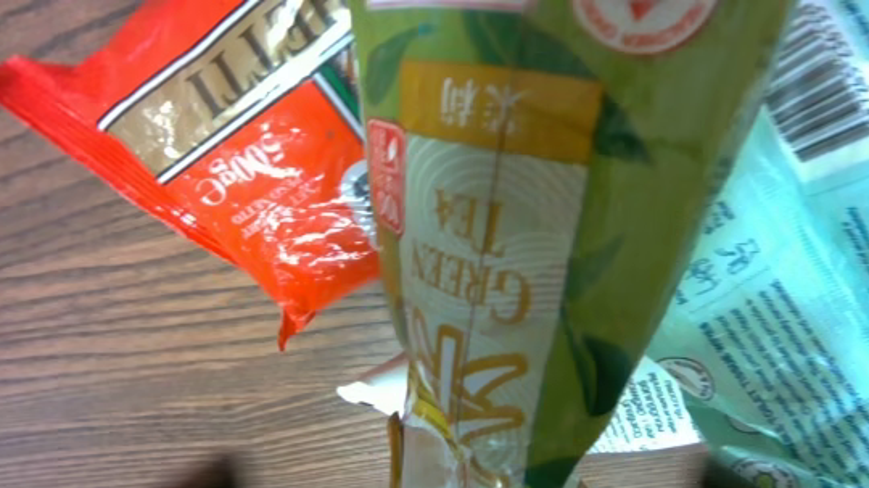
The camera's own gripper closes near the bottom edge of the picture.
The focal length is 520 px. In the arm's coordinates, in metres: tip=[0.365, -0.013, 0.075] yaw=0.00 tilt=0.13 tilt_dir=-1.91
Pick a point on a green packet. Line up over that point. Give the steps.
Green packet: at (557, 110)
Going straight down, the gripper lands at: (464, 479)
Gap right in the image ≈ 0.010 m
Gap up in the image ≈ 0.066 m
Image right, in the arm's axes = (cos(yaw), sin(yaw)) = (cos(0.00), sin(0.00)) = (1.000, 0.000)
Image up, in the arm's axes = (-sin(yaw), cos(yaw)) = (0.000, 1.000)
Move = gap right × image right + gap up × image up = 0.010 × (1.000, 0.000) + 0.066 × (0.000, 1.000) = (0.010, 0.066) m
Goal = tip + move = (0.365, -0.013) + (0.010, 0.066) = (0.375, 0.053) m
Length of the move = √(0.010² + 0.066²) = 0.067 m
Already lined up (within 0.02 m)? 0.067 ≥ 0.02, so no
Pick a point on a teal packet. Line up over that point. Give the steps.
Teal packet: at (818, 343)
Going straight down, the gripper lands at: (464, 479)
Gap right in the image ≈ 0.067 m
Gap up in the image ≈ 0.018 m
Image right, in the arm's axes = (cos(yaw), sin(yaw)) = (cos(0.00), sin(0.00)) = (1.000, 0.000)
Image up, in the arm's axes = (-sin(yaw), cos(yaw)) = (0.000, 1.000)
Move = gap right × image right + gap up × image up = 0.067 × (1.000, 0.000) + 0.018 × (0.000, 1.000) = (0.067, 0.018) m
Goal = tip + move = (0.365, -0.013) + (0.067, 0.018) = (0.432, 0.005) m
Length of the move = √(0.067² + 0.018²) = 0.069 m
Already lined up (within 0.02 m)? 0.069 ≥ 0.02, so no
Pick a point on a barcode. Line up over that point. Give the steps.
Barcode: at (826, 113)
Going straight down, the gripper lands at: (464, 479)
Gap right in the image ≈ 0.057 m
Gap up in the image ≈ 0.059 m
Image right, in the arm's axes = (cos(yaw), sin(yaw)) = (cos(0.00), sin(0.00)) = (1.000, 0.000)
Image up, in the arm's axes = (-sin(yaw), cos(yaw)) = (0.000, 1.000)
Move = gap right × image right + gap up × image up = 0.057 × (1.000, 0.000) + 0.059 × (0.000, 1.000) = (0.057, 0.059) m
Goal = tip + move = (0.365, -0.013) + (0.057, 0.059) = (0.422, 0.046) m
Length of the move = √(0.057² + 0.059²) = 0.082 m
Already lined up (within 0.02 m)? 0.082 ≥ 0.02, so no
